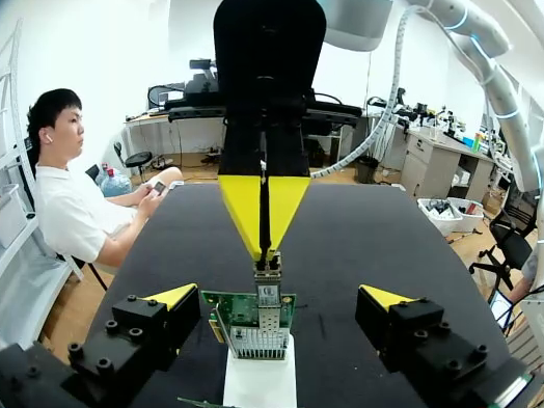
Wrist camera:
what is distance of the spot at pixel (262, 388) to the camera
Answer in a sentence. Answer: The camera sees the spot at pixel (262, 388) at a depth of 172 mm.
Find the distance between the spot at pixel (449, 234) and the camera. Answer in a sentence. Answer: The range from the camera to the spot at pixel (449, 234) is 1498 mm.
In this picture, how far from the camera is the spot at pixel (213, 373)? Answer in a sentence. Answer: The camera sees the spot at pixel (213, 373) at a depth of 194 mm.
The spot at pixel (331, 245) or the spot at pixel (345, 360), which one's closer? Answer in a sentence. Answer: Of the spot at pixel (345, 360) and the spot at pixel (331, 245), the shallower in depth is the spot at pixel (345, 360).
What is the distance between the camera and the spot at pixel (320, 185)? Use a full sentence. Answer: The camera's distance to the spot at pixel (320, 185) comes out to 604 mm.
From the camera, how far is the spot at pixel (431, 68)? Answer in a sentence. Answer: The camera is separated from the spot at pixel (431, 68) by 2014 mm.
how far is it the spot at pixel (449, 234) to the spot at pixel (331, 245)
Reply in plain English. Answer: Straight-line distance, the spot at pixel (449, 234) to the spot at pixel (331, 245): 1875 mm.
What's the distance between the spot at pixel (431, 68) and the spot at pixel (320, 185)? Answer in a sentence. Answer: The distance separating the spot at pixel (431, 68) and the spot at pixel (320, 185) is roughly 3161 mm.
